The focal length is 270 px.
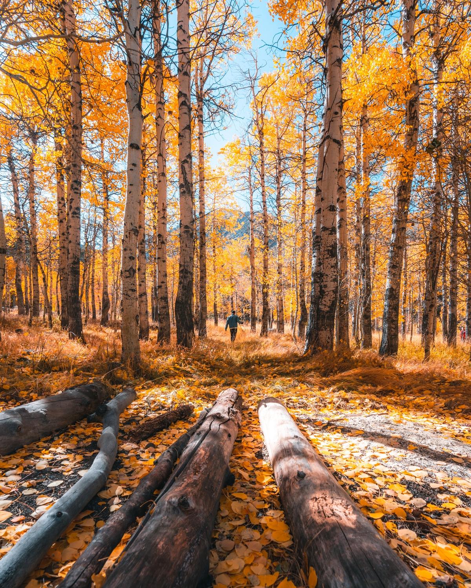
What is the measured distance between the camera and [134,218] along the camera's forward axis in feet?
15.7

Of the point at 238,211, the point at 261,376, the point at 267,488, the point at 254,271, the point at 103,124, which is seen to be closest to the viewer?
the point at 267,488

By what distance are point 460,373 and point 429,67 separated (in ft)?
37.6

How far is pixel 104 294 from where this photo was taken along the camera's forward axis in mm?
14000

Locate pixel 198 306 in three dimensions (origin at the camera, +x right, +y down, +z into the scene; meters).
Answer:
(-2.17, 0.75, 15.62)

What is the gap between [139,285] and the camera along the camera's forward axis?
304 inches

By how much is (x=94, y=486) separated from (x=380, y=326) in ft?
140

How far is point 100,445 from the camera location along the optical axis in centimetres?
253

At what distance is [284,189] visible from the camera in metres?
14.5

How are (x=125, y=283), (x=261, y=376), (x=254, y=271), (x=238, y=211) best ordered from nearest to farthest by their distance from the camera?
(x=125, y=283), (x=261, y=376), (x=254, y=271), (x=238, y=211)

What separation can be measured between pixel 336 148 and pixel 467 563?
6.23m

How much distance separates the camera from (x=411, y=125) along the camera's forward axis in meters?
6.35

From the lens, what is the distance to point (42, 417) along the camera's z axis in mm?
2795

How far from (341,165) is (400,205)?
245 centimetres

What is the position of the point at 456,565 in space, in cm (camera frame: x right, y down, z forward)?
(117, 144, 142)

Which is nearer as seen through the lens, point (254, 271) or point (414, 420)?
point (414, 420)

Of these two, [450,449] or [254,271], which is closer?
[450,449]

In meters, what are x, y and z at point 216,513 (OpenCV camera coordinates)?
(-0.13, 1.54, 1.87)

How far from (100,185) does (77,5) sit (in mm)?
10380

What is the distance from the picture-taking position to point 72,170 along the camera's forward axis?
6.81 m

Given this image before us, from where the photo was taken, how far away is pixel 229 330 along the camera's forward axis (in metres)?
16.5

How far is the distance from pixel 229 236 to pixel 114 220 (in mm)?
10790

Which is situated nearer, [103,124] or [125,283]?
[125,283]
